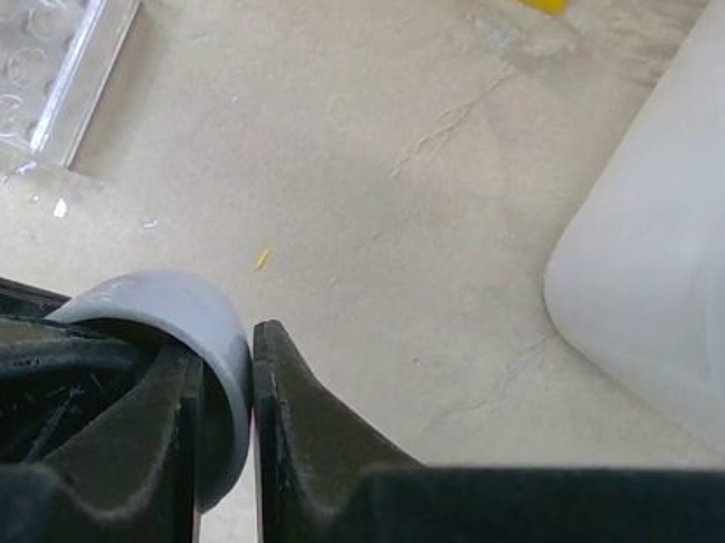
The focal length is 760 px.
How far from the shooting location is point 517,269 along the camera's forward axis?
304 mm

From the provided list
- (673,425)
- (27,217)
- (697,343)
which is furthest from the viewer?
(673,425)

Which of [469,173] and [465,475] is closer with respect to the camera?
[465,475]

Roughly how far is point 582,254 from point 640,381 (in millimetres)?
45

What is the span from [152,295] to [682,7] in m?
0.261

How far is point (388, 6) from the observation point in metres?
0.299

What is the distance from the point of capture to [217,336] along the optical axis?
13.1 centimetres

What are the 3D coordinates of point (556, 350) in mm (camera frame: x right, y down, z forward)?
(73, 30, 307)

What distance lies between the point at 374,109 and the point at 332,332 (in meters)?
0.089

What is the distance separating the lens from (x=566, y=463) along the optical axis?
31.3 cm

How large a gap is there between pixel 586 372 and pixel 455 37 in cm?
13.9

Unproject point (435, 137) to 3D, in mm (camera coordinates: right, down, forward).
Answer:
(27, -52, 301)

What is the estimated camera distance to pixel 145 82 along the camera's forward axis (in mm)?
290

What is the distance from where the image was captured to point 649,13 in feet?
1.012

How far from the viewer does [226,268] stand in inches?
11.54

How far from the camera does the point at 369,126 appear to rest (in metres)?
0.298

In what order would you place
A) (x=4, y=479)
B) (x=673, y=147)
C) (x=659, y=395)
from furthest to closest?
(x=659, y=395) → (x=673, y=147) → (x=4, y=479)

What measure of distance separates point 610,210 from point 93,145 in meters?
0.190

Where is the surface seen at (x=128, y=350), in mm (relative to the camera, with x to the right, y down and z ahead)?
(-41, 14, 127)

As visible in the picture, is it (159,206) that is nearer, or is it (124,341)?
(124,341)

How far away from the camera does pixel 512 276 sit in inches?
11.96

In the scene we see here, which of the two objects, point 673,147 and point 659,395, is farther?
point 659,395

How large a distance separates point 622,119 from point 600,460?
0.430 ft
